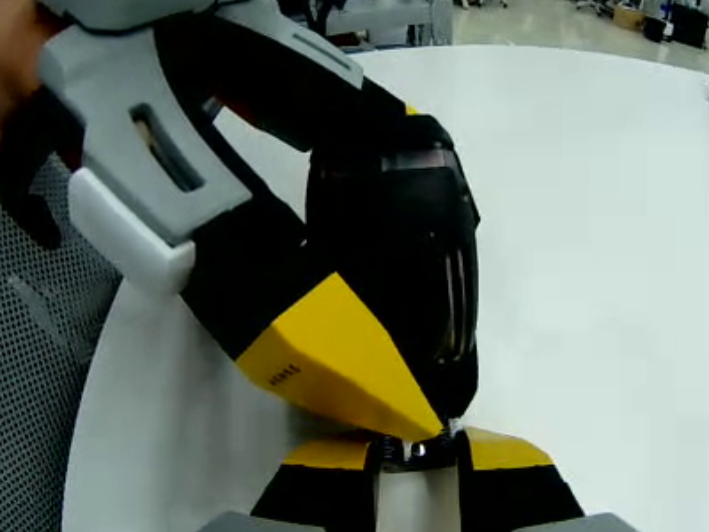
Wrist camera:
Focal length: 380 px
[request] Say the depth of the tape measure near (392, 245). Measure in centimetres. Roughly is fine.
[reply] Approximately 8 centimetres.
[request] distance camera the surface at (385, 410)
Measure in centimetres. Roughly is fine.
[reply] Roughly 8 centimetres from the viewpoint.
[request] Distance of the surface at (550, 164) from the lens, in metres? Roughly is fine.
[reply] About 0.21 metres.
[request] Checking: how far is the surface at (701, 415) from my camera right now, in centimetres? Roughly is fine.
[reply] The depth is 9 centimetres.
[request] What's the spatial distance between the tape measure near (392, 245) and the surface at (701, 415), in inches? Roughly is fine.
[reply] 6 inches
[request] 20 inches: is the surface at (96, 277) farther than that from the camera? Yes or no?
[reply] No
